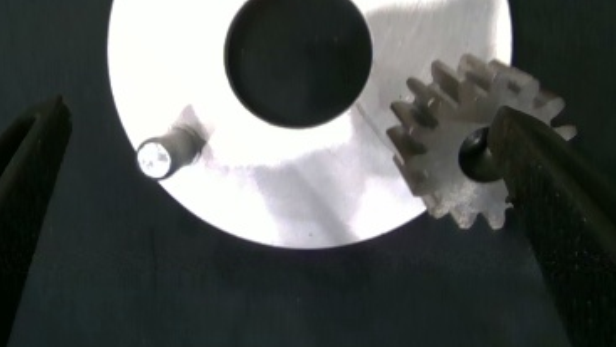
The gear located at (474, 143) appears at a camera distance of 6 inches.
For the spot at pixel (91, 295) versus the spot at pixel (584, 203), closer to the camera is the spot at pixel (584, 203).
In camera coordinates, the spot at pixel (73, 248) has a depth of 8 inches.
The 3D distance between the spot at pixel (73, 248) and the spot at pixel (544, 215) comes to 7 inches.
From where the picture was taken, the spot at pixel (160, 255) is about 8 inches away.
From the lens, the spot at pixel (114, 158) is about 8 inches away.
